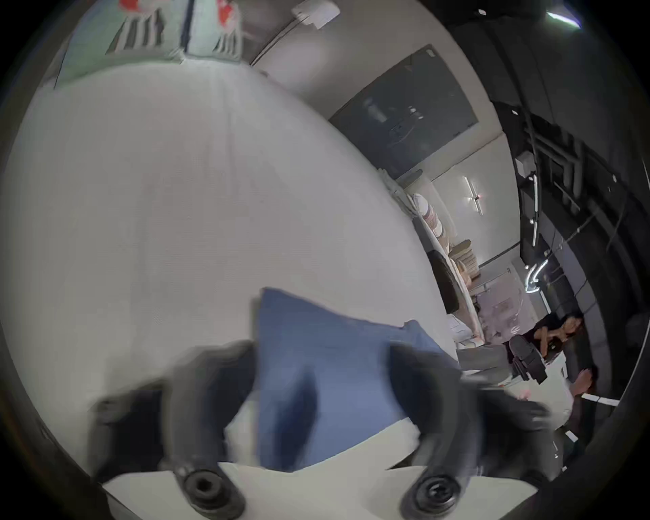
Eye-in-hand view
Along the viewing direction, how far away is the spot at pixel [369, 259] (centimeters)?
38.1 cm
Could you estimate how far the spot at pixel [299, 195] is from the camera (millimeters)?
305 mm
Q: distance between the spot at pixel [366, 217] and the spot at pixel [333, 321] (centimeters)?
36.7 cm
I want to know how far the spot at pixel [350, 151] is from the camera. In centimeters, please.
91.6 cm
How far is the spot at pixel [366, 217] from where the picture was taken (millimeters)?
498 mm
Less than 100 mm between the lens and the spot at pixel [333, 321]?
no
